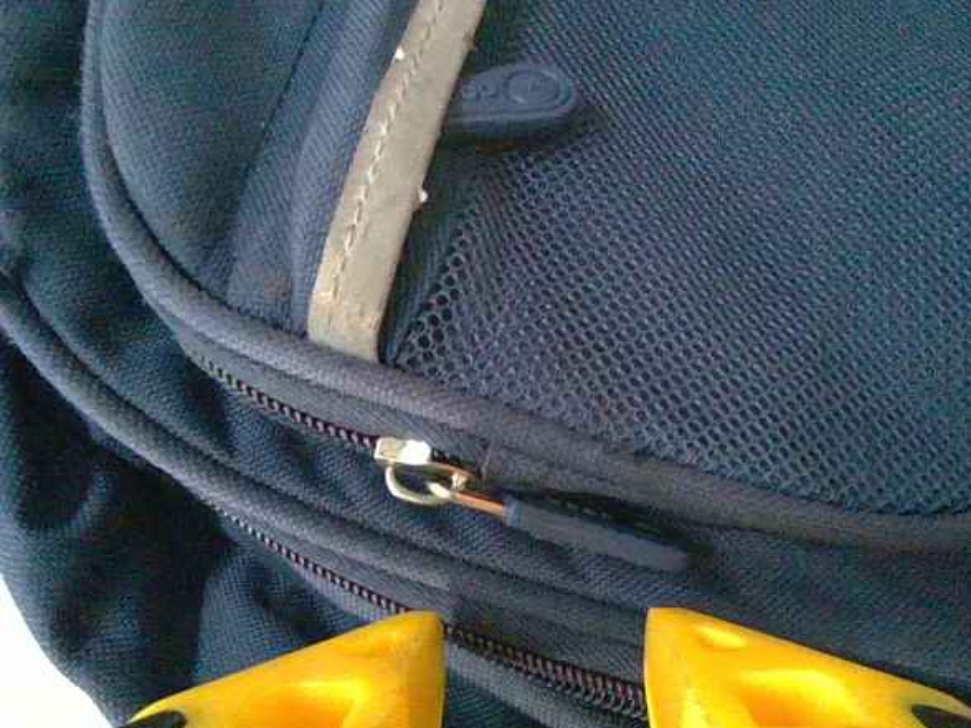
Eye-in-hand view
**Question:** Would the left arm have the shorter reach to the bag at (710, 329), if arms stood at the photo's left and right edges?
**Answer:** No

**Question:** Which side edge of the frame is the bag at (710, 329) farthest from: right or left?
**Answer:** Left

